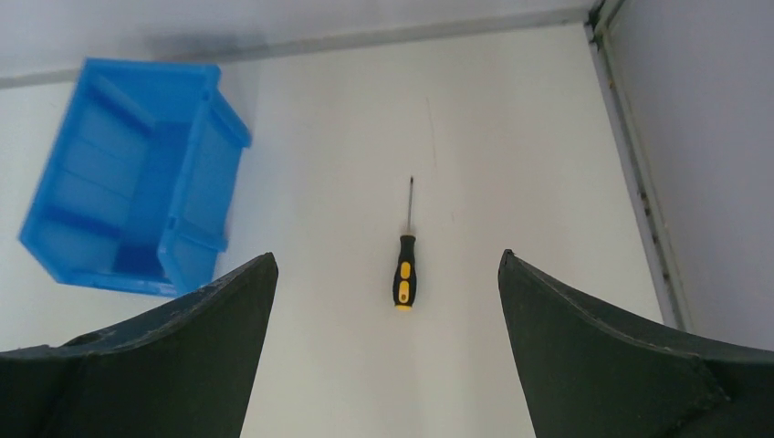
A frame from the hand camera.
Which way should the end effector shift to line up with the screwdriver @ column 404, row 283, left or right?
Right

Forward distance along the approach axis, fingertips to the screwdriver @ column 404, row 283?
13 centimeters

